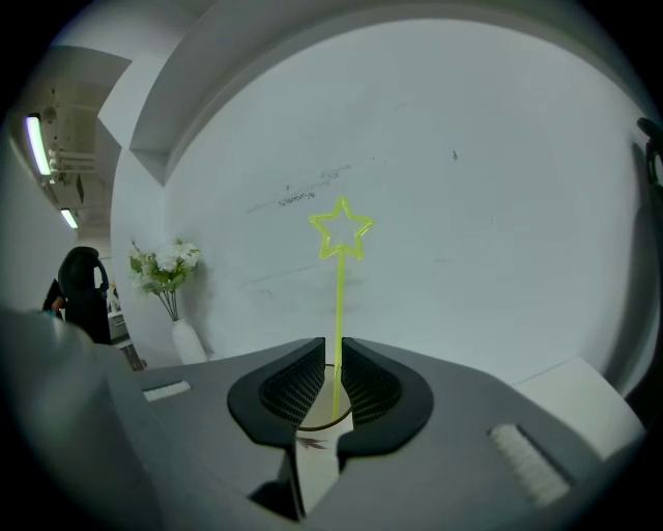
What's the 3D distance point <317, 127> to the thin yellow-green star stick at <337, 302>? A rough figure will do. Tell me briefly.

That's roughly 21 cm.

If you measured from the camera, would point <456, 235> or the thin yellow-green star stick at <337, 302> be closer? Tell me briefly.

Pretty sure it's point <456, 235>.

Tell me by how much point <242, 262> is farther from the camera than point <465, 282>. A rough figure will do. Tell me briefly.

By about 10 cm.

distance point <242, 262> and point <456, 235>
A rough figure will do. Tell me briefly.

Roughly 27 cm in a straight line.

